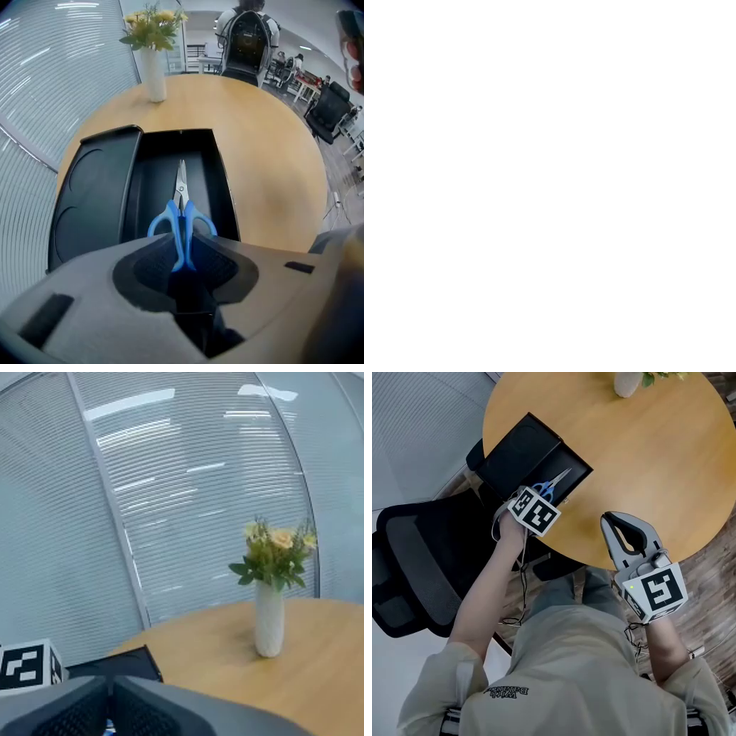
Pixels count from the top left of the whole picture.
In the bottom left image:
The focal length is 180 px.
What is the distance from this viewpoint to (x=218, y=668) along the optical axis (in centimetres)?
42.7

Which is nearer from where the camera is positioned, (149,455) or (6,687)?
(6,687)

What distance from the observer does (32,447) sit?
27.40 inches

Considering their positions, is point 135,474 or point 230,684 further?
point 135,474

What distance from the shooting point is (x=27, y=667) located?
0.364 feet

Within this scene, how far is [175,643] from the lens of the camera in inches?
22.86

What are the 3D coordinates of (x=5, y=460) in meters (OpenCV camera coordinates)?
(-0.891, -0.598, 0.650)

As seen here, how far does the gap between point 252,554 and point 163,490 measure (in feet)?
1.92

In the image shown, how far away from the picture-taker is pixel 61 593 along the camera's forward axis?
29.58 inches

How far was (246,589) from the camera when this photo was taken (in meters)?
0.99

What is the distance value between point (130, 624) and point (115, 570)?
0.30 metres

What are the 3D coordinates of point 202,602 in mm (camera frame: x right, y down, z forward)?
(112, 239, 933)

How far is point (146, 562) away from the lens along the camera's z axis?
2.814 ft

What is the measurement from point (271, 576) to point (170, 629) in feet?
1.52

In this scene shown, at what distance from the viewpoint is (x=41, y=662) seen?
12.2 centimetres

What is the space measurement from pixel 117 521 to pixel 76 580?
14.15 inches

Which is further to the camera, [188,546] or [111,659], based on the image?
[188,546]

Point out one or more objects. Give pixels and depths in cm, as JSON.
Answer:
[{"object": "white vase", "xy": [269, 618], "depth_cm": 42.4}]
